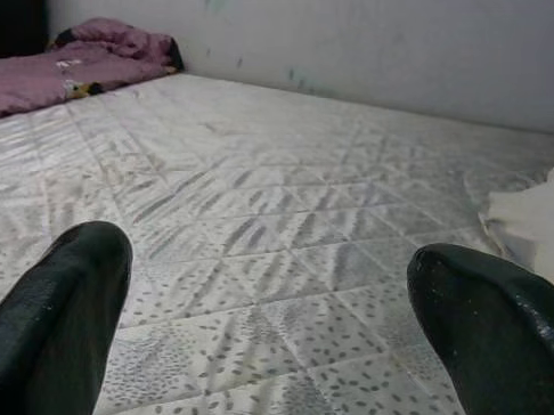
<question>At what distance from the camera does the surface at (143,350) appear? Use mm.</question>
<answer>420</answer>
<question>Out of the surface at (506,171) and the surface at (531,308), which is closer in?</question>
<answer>surface at (531,308)</answer>
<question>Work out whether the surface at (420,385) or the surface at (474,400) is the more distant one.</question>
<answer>surface at (420,385)</answer>
